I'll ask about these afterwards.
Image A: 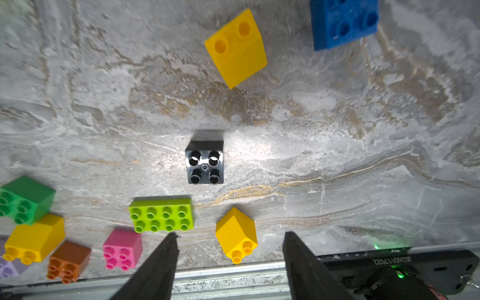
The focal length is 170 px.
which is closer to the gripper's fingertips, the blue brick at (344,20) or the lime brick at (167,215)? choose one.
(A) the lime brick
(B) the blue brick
(A)
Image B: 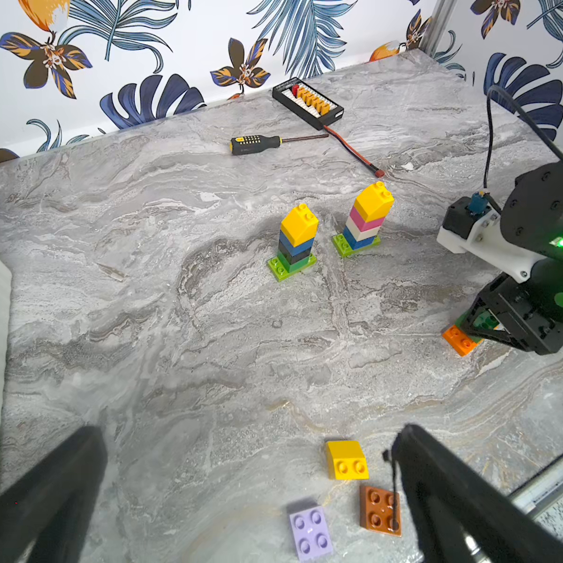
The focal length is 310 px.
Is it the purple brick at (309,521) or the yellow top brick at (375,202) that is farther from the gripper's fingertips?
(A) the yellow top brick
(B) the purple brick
(A)
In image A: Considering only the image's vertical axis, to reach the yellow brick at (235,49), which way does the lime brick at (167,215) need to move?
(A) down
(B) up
(B)
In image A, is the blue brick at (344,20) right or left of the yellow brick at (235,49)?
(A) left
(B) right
(B)
